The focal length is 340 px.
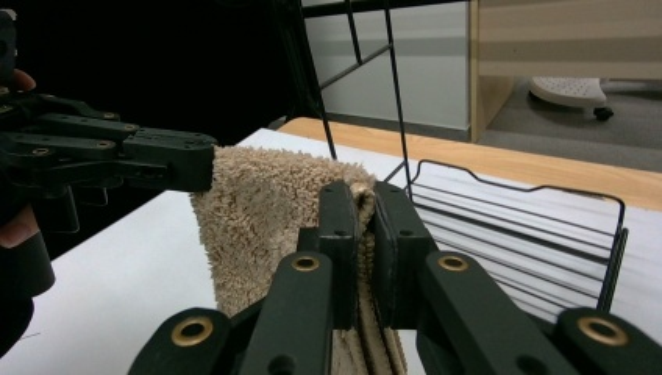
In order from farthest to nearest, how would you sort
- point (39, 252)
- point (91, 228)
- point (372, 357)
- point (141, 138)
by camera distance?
1. point (91, 228)
2. point (39, 252)
3. point (141, 138)
4. point (372, 357)

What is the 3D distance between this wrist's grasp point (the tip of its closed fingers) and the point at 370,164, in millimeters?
398

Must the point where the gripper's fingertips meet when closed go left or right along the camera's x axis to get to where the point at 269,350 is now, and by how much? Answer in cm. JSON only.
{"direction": "left", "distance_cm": 1.7}

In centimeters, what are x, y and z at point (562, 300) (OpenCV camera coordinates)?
(19.2, 9.4, 27.8)

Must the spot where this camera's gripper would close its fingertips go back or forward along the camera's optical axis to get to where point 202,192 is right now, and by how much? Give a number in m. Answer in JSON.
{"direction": "forward", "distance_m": 0.058}

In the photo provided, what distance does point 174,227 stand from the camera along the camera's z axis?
0.490 meters

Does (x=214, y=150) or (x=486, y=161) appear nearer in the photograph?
(x=214, y=150)

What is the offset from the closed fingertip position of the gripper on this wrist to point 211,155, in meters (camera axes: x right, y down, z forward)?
(-0.066, -0.022, 0.051)

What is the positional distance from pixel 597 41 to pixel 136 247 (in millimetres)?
1434

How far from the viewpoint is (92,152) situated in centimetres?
14.6

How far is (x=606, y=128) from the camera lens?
144.1 cm

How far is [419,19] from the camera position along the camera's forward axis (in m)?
1.421

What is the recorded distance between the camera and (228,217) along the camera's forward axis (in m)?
0.168

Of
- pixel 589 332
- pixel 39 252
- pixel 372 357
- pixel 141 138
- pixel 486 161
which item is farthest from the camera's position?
pixel 486 161

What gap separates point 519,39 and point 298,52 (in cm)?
91.3

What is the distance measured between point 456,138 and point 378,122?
0.415 m

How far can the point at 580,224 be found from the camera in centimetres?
33.6

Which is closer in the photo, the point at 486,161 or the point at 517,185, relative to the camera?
the point at 517,185

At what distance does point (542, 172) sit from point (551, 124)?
54.52 inches

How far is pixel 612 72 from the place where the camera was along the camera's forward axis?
113.2 centimetres

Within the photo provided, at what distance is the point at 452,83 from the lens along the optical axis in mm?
1496

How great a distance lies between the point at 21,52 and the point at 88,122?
47.55 inches

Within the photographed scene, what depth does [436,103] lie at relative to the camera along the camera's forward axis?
5.244 feet

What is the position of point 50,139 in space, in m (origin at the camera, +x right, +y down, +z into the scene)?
(-0.122, -0.021, 0.147)

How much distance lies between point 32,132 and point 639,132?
6.125 feet

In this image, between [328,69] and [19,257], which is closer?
[19,257]

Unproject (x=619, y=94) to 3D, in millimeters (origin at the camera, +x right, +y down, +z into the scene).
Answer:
(1389, -445, 1620)
